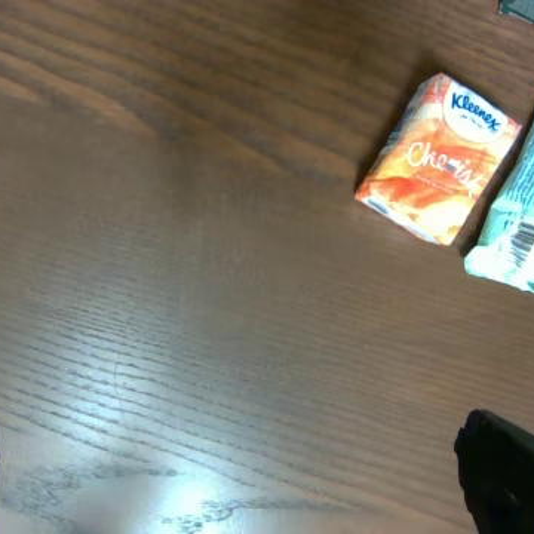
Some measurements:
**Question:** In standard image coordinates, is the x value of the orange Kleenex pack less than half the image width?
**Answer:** no

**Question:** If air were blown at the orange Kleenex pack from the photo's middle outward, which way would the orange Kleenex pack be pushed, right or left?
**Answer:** right

